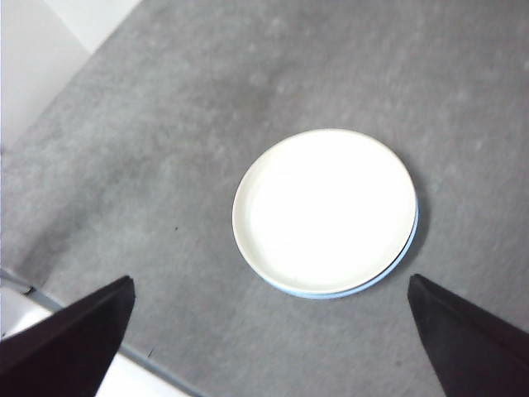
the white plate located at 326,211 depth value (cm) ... 43.8
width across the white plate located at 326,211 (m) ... 0.205
